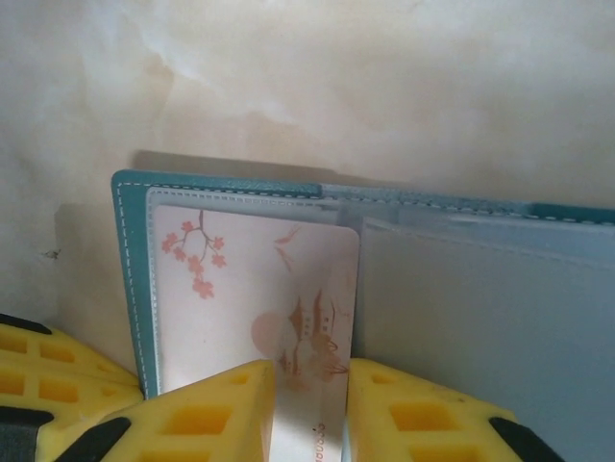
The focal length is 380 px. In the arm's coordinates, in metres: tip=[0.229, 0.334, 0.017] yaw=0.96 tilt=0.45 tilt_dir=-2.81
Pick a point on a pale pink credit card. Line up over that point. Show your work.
Pale pink credit card: at (251, 288)
Spot straight below the gripper: (310, 378)
Error right in the picture ≈ -0.015 m
Error up in the picture ≈ 0.023 m
Picture right, in the arm's axes = (cos(yaw), sin(yaw)) = (cos(0.96), sin(0.96)) = (0.574, 0.819)
Picture up, in the arm's axes = (-sin(yaw), cos(yaw)) = (-0.819, 0.574)
Move = error right × picture right + error up × picture up = -0.015 × (0.574, 0.819) + 0.023 × (-0.819, 0.574) = (-0.027, 0.001) m
New position = tip + move = (0.229, 0.334) + (-0.027, 0.001) = (0.202, 0.335) m
Length of the move = √((-0.027)² + 0.001²) = 0.027 m
Already lined up (within 0.02 m)? 0.027 ≥ 0.02, so no
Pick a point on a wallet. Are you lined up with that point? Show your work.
Wallet: at (485, 297)
Spot straight below the gripper: (310, 378)
Error right in the picture ≈ 0.039 m
Error up in the picture ≈ 0.023 m
Picture right, in the arm's axes = (cos(yaw), sin(yaw)) = (cos(0.96), sin(0.96)) = (0.574, 0.819)
Picture up, in the arm's axes = (-sin(yaw), cos(yaw)) = (-0.819, 0.574)
Move = error right × picture right + error up × picture up = 0.039 × (0.574, 0.819) + 0.023 × (-0.819, 0.574) = (0.004, 0.045) m
New position = tip + move = (0.229, 0.334) + (0.004, 0.045) = (0.233, 0.379) m
Length of the move = √(0.004² + 0.045²) = 0.045 m
Lined up (within 0.02 m)? 0.045 ≥ 0.02, so no
